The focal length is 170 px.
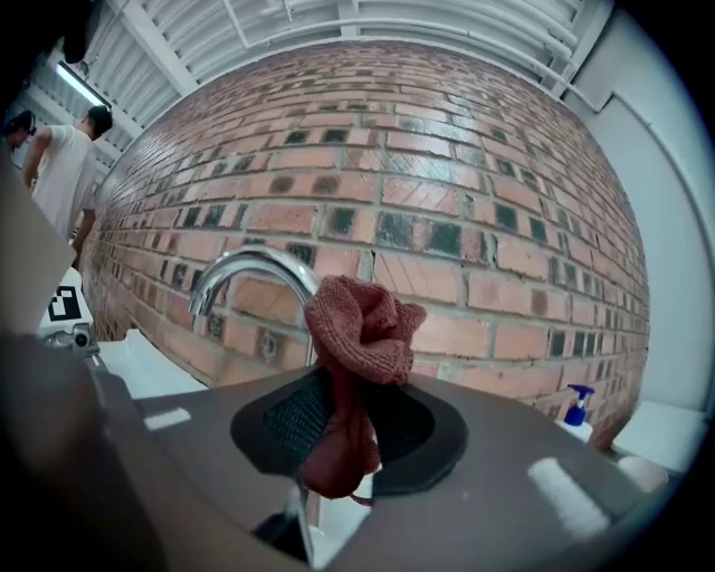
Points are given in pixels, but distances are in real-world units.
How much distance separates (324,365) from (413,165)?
294 millimetres

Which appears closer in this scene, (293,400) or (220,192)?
(293,400)

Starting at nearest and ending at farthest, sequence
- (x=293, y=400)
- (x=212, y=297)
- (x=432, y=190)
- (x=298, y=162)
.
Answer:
1. (x=293, y=400)
2. (x=212, y=297)
3. (x=432, y=190)
4. (x=298, y=162)

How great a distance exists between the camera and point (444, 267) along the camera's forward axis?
0.202 meters

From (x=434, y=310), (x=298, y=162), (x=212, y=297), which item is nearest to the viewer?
(x=212, y=297)

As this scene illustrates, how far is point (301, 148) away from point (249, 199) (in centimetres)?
13.2

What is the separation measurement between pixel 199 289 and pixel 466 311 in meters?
0.293

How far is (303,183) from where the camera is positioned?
0.777 feet

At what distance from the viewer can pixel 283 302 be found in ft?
0.689

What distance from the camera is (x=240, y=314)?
0.696ft

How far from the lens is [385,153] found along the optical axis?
237mm

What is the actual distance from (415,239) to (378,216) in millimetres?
59

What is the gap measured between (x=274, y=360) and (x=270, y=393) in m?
0.166

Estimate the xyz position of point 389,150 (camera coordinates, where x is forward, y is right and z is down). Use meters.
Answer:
(0.238, 0.055, -0.223)

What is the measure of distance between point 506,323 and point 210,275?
1.144 feet

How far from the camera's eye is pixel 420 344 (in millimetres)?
190

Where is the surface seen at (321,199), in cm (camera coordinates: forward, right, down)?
(22.9, -5.1, -12.2)

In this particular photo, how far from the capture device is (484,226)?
207mm

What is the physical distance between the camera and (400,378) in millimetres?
71

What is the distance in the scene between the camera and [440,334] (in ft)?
0.622

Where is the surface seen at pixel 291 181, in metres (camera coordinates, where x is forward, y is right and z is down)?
(0.240, -0.106, -0.164)

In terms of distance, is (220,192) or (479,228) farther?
(220,192)

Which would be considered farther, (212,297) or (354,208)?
(354,208)
